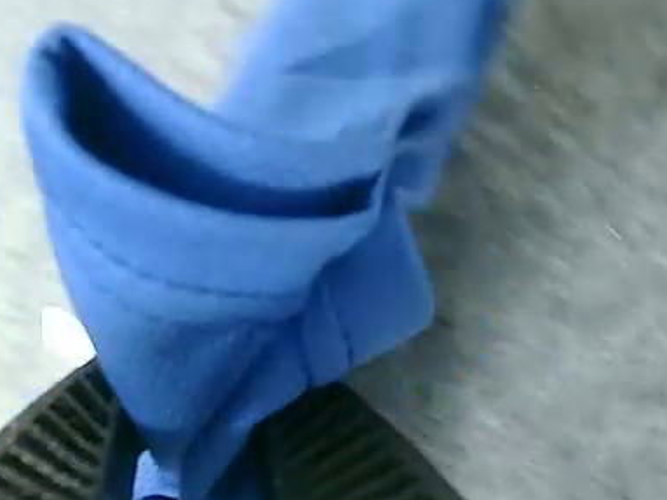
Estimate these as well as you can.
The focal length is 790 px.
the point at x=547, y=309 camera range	0.208 m
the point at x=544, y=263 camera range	0.208 m
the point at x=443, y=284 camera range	0.221 m
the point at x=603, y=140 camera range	0.198 m
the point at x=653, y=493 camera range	0.197 m
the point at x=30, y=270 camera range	0.310 m
